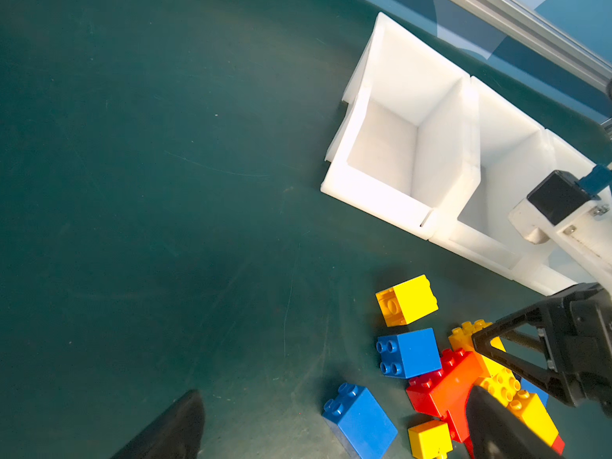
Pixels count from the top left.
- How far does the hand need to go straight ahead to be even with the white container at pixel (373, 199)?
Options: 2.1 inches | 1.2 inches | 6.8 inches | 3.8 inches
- 6.8 inches
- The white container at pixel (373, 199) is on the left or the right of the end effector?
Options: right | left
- right
